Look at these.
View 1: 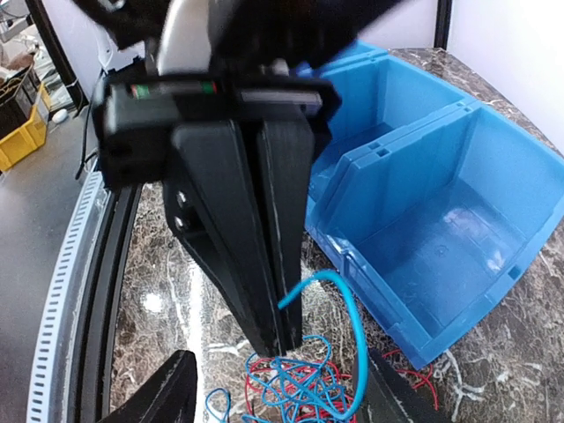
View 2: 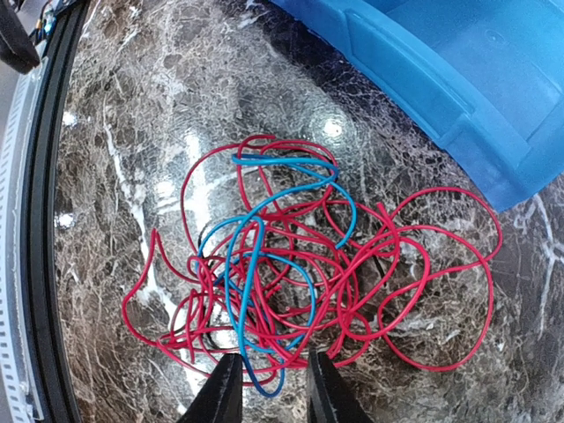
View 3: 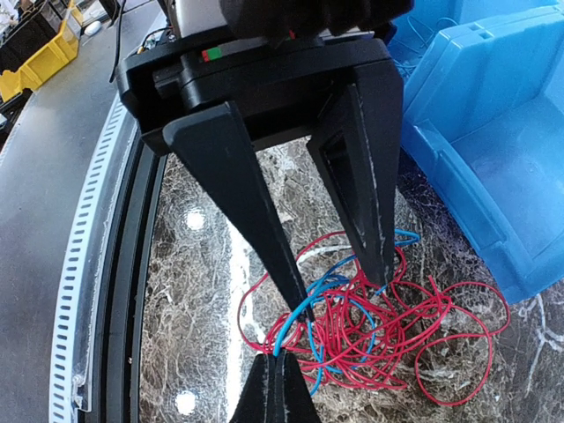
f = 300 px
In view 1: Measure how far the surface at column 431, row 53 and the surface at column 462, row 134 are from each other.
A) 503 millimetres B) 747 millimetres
A
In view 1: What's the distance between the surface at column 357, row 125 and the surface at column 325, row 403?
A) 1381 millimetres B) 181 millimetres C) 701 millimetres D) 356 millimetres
D
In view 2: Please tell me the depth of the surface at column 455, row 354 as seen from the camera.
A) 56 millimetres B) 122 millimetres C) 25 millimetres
B
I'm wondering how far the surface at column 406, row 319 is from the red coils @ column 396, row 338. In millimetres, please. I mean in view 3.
16 millimetres
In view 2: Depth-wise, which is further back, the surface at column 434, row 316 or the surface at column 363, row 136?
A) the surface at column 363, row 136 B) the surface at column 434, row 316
A
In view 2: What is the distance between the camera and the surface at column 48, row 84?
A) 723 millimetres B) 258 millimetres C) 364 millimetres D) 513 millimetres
B
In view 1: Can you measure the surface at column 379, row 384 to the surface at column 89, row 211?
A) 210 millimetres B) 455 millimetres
B
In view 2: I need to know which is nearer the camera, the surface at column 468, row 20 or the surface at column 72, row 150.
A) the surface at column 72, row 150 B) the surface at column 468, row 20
B
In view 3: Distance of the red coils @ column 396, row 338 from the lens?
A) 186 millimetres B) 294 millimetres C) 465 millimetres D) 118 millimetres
A
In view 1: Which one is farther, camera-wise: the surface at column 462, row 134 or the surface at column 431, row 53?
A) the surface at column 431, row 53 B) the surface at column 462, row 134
A
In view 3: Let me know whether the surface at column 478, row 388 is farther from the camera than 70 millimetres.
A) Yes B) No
A
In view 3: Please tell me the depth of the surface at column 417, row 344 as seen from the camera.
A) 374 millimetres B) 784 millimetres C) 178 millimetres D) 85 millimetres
C
